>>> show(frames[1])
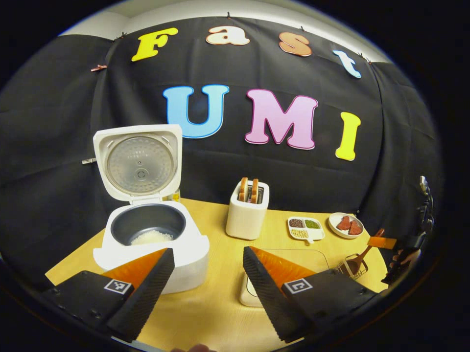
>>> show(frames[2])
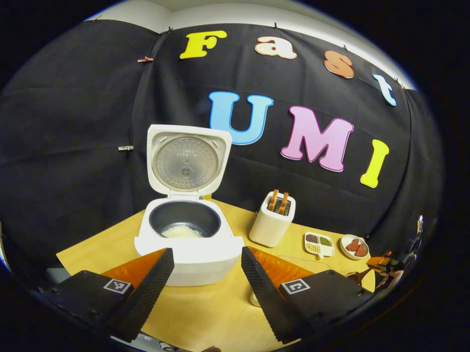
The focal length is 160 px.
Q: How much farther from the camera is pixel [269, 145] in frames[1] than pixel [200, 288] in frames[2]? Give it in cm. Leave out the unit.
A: 37.2
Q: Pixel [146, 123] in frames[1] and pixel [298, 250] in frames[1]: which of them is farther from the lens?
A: pixel [146, 123] in frames[1]
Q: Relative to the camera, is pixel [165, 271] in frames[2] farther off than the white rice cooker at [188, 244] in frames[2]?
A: No.
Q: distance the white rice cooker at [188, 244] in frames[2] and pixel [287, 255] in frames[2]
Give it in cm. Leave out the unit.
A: 40.6
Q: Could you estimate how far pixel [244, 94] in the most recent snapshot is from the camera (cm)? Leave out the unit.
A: 67.6
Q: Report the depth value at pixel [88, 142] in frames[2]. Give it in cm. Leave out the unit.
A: 52.5
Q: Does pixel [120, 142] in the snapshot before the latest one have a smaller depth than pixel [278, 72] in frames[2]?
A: Yes.
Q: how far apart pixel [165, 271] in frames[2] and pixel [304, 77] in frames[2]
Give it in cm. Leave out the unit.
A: 92.5
